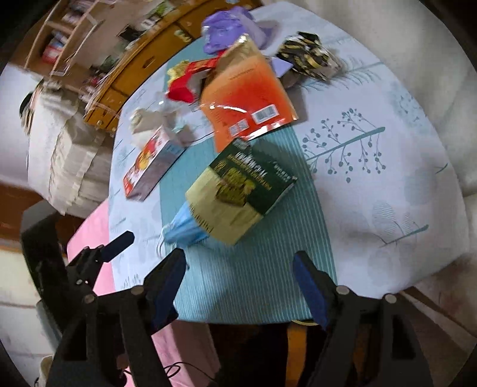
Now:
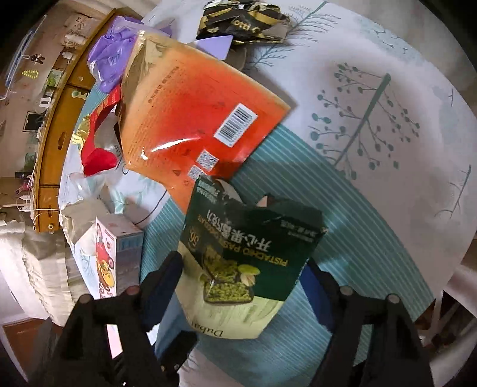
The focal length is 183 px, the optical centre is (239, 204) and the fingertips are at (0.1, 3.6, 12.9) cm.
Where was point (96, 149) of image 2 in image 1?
[184, 87]
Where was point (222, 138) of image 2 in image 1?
[255, 117]
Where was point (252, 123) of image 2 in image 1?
[274, 117]
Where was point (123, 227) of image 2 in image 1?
[174, 139]
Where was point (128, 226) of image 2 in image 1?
[177, 141]
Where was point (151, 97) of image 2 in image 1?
[232, 77]
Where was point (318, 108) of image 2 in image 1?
[317, 127]
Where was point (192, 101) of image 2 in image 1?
[251, 90]
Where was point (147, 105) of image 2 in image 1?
[228, 80]
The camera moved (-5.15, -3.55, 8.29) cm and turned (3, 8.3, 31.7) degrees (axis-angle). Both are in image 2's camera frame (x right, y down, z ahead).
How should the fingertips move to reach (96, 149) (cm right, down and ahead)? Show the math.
In image 1: (184, 87)
Lens distortion: too large to triangulate
Depth by eye ~ 12.5 cm
Right of the camera ~ -13.2 cm
Down from the camera ~ -5.1 cm
From the fingertips = (right, down, depth) - fingertips = (-13.2, -5.1, 12.5) - (0.1, 3.6, 12.9) = (-13.3, -8.7, -0.4) cm
Between the fingers? no
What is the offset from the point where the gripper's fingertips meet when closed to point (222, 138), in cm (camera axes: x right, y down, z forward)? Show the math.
In image 1: (255, 117)
Lens distortion: too large to triangulate
Depth by eye ~ 11.8 cm
Right of the camera ~ -1.2 cm
Down from the camera ~ -4.5 cm
From the fingertips = (right, down, depth) - fingertips = (-1.2, -4.5, 11.8) - (0.1, 3.6, 12.9) = (-1.3, -8.1, -1.1) cm
Between the fingers? no
